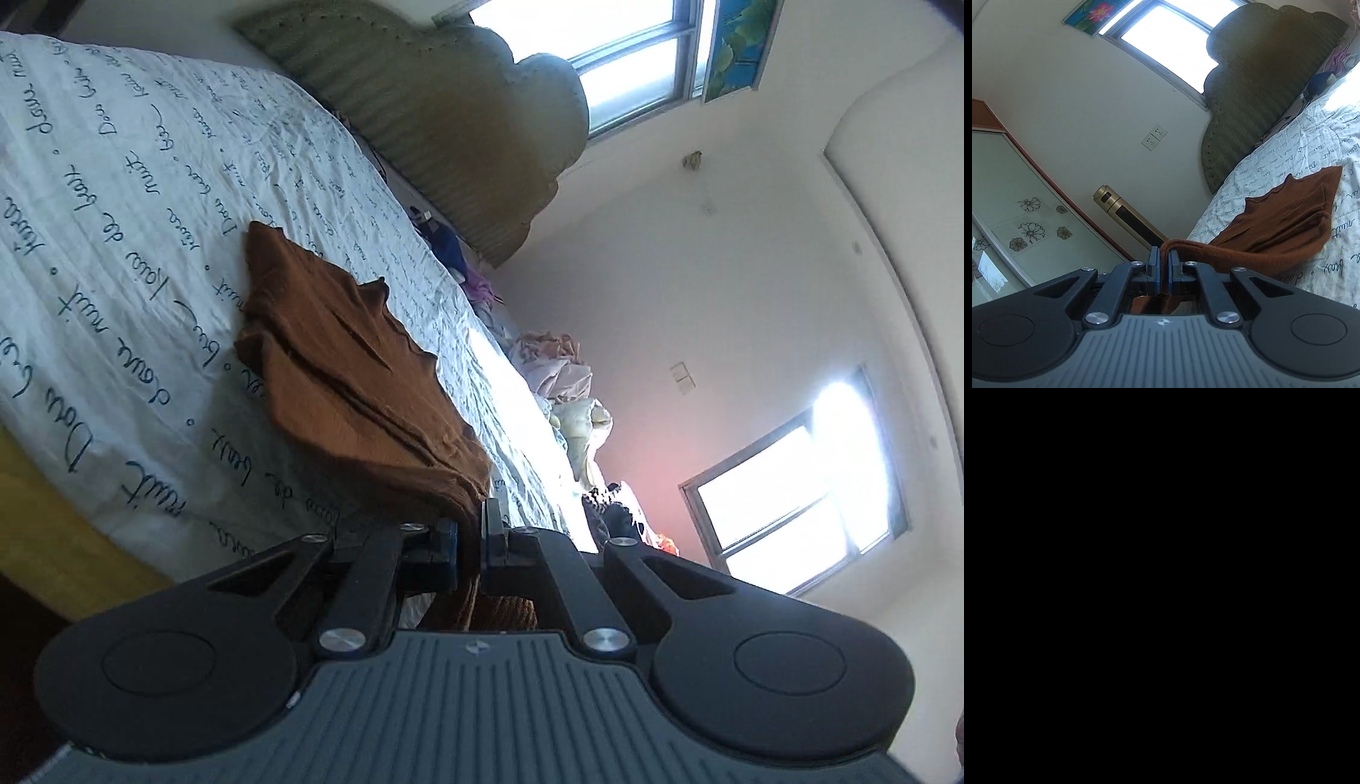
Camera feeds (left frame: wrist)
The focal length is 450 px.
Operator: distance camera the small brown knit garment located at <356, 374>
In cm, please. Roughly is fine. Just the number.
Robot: 43
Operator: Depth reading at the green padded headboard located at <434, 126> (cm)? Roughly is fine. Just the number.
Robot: 130
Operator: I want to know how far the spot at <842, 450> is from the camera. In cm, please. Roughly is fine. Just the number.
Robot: 214
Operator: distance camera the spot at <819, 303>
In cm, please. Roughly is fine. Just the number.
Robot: 216
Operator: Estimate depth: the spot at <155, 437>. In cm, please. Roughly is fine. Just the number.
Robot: 20
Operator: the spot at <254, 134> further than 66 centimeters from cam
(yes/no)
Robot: no
